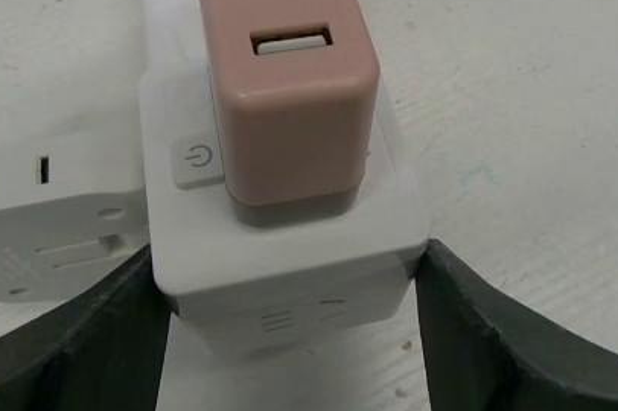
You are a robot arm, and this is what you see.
Prompt: Find a pink plug. Give the pixel, then the depth in cm. Answer 'skip' if you can't see it.
Response: x=286, y=72, 9.0 centimetres

